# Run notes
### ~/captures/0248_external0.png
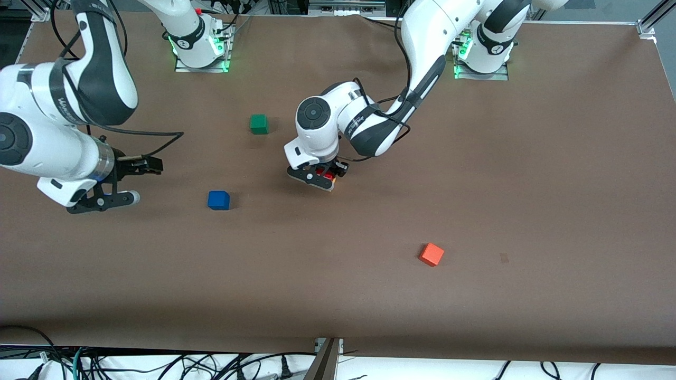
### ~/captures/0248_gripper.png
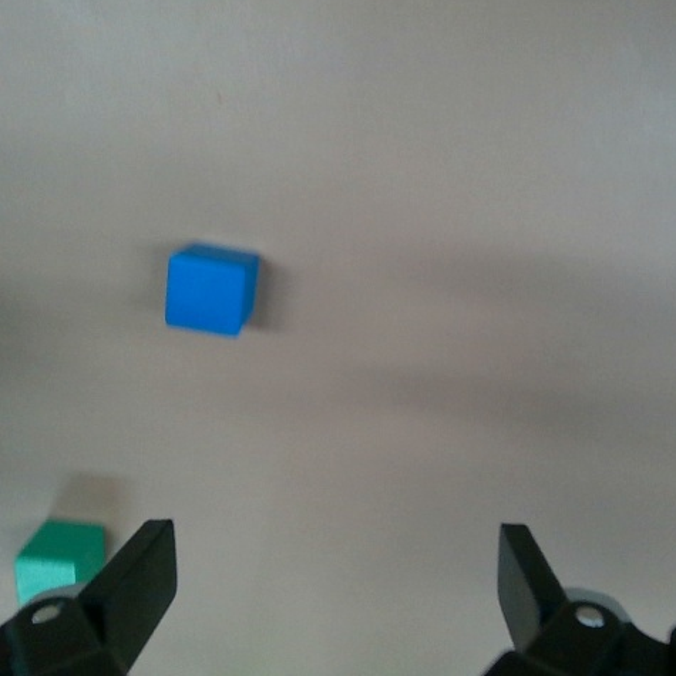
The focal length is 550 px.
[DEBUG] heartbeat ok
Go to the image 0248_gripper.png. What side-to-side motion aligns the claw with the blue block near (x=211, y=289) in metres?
Left 0.096 m.

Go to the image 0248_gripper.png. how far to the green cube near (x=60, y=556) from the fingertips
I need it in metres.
0.399 m.

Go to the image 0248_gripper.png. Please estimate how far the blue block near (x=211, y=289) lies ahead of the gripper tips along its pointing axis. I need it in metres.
0.203 m.

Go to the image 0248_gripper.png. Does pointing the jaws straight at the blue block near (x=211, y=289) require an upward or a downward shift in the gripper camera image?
Up.

